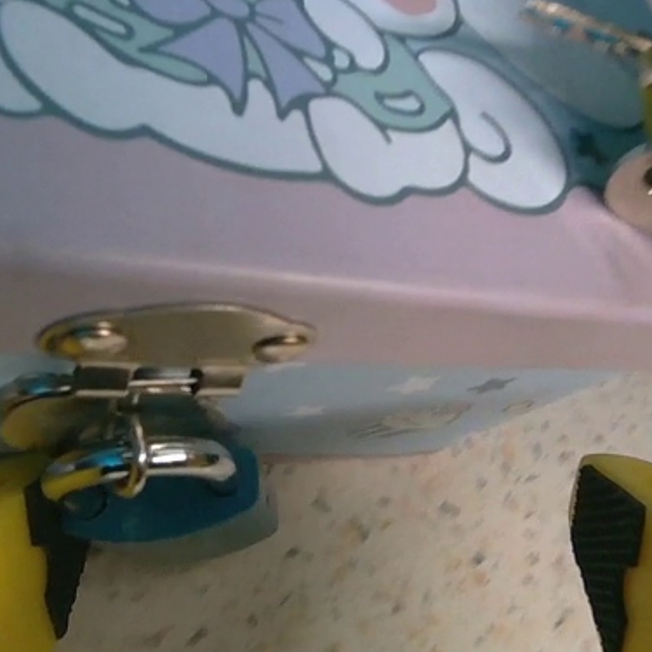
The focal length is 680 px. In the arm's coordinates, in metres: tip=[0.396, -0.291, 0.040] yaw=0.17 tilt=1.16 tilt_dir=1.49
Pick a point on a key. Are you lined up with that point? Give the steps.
Key: pixel (649, 193)
Going straight down, the gripper lands at: (253, 525)
Gap right in the picture ≈ 0.013 m
Gap up in the picture ≈ 0.021 m
Picture right, in the arm's axes = (cos(yaw), sin(yaw)) = (cos(0.17), sin(0.17)) = (0.986, 0.169)
Picture up, in the arm's axes = (-sin(yaw), cos(yaw)) = (-0.169, 0.986)
Move = gap right · picture right + gap up · picture up = 0.013 · (0.986, 0.169) + 0.021 · (-0.169, 0.986) = (0.009, 0.023) m
New position = tip + move = (0.396, -0.291) + (0.009, 0.023) = (0.405, -0.268) m
Distance to move = √(0.009² + 0.023²) = 0.025 m
Lined up (within 0.02 m)? 0.025 ≥ 0.02, so no
